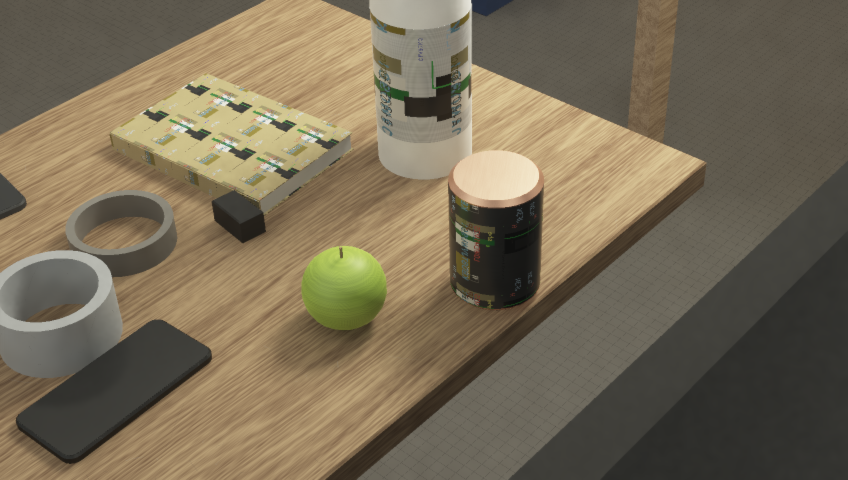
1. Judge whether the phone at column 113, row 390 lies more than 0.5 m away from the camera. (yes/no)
yes
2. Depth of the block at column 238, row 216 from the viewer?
1.091 m
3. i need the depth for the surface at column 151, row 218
1.129 m
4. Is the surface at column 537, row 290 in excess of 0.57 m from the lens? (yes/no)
yes
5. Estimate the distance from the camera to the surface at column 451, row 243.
1.009 m
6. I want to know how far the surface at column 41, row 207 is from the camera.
1.149 m
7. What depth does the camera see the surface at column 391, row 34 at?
1.082 m
